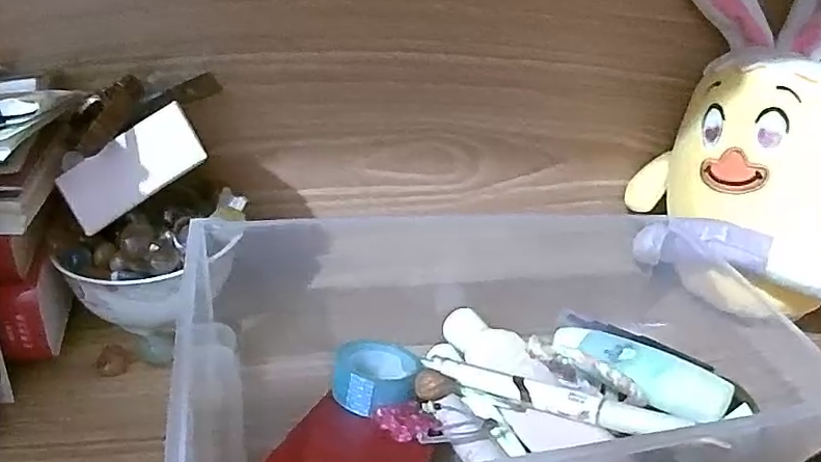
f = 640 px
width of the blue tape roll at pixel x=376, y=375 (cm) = 3.5
